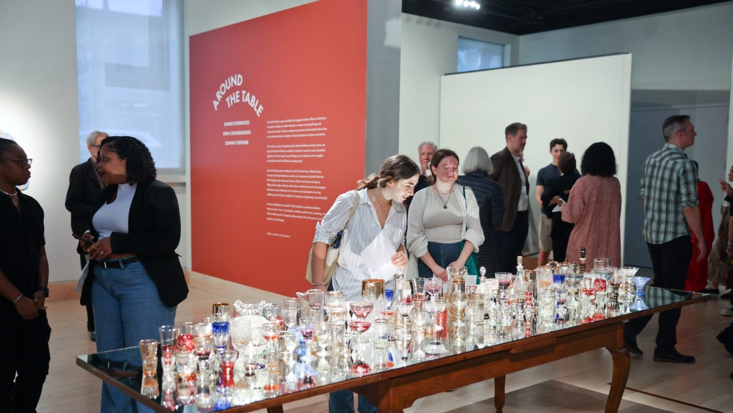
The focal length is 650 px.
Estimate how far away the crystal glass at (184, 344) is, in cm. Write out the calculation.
Edges: (184, 322), (184, 364)
Actual span: about 12.4 cm
Apparent span = 364 - 322 = 42 px
Depth = focal length * actual span / apparent span = 650 * 12.4 / 42 = 191.9 cm
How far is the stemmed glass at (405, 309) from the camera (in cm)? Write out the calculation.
Edges: (407, 299), (402, 323)
Actual span: about 9.1 cm
Apparent span = sqrt((407 - 402)^2 + (323 - 299)^2) = 25 px
Depth = focal length * actual span / apparent span = 650 * 9.1 / 25 = 236.6 cm
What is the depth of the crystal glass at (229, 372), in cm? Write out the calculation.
Edges: (230, 349), (226, 387)
Actual span: about 11.0 cm
Apparent span = sqrt((230 - 226)^2 + (387 - 349)^2) = 38 px
Depth = focal length * actual span / apparent span = 650 * 11.0 / 38 = 188.2 cm
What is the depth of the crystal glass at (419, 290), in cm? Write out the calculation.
Edges: (417, 277), (418, 299)
Actual span: about 9.6 cm
Apparent span = sqrt((418 - 417)^2 + (299 - 277)^2) = 22 px
Depth = focal length * actual span / apparent span = 650 * 9.6 / 22 = 283.6 cm
